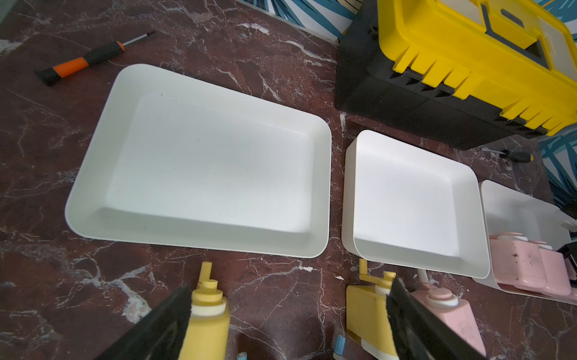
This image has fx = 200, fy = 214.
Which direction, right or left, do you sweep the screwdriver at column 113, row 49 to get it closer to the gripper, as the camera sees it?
right
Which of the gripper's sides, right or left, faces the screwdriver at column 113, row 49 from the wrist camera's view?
left
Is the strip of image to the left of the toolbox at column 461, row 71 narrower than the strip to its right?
no
